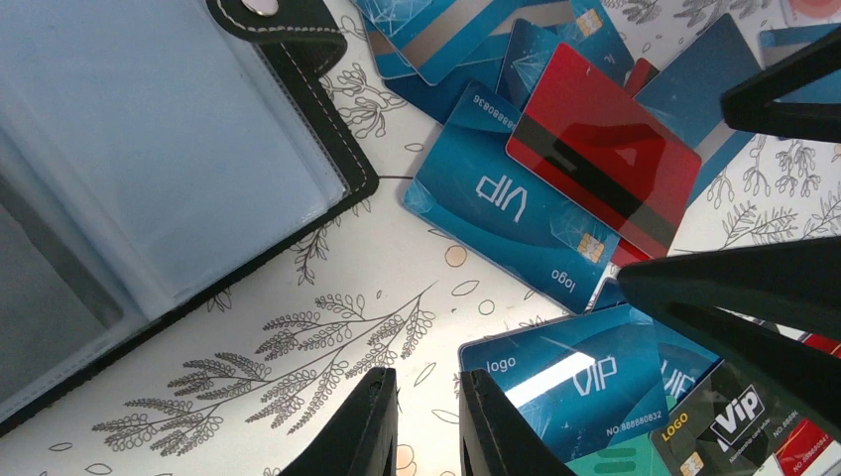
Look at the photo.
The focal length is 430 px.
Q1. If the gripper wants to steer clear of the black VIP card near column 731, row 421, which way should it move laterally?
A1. left

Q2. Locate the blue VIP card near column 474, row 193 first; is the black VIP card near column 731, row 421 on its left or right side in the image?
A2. right

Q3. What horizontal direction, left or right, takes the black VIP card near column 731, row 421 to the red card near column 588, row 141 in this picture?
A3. left

